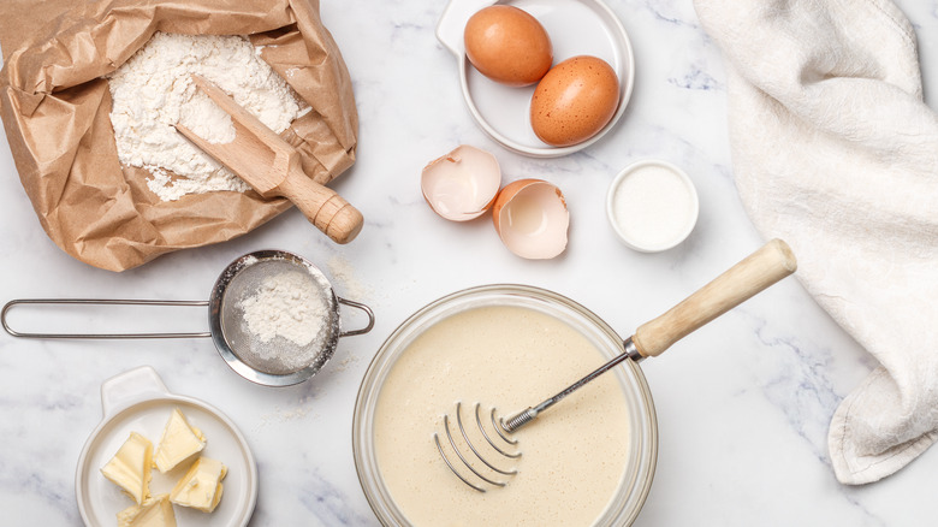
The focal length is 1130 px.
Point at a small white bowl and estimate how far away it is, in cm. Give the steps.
Location: (652, 206)
Edges: (616, 176), (687, 236)
Size in the image = √((687 − 616)² + (236 − 176)²) = 93 px
Actual size ≈ 6.2 cm
Distance from the camera = focal length × actual size / size in the image = 1130 × 6.2 / 93 = 75.3 cm
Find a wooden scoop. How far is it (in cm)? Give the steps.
Location: (274, 169)
Edges: (193, 80), (354, 236)
Size in the image = √((354 − 193)² + (236 − 80)²) = 224 px
Actual size ≈ 14.2 cm
Distance from the camera = focal length × actual size / size in the image = 1130 × 14.2 / 224 = 71.6 cm
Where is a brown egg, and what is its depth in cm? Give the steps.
Location: (574, 101)
Edges: (539, 136), (609, 65)
Size in the image = √((609 − 539)² + (136 − 65)²) = 100 px
Actual size ≈ 6.3 cm
Distance from the camera = focal length × actual size / size in the image = 1130 × 6.3 / 100 = 71.2 cm
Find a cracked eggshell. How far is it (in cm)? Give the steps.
Location: (462, 183)
Edges: (427, 200), (498, 166)
Size in the image = √((498 − 427)² + (200 − 166)²) = 79 px
Actual size ≈ 5.2 cm
Distance from the camera = focal length × actual size / size in the image = 1130 × 5.2 / 79 = 74.4 cm
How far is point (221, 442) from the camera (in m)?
0.76
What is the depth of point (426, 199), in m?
0.74
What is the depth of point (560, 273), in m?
0.77
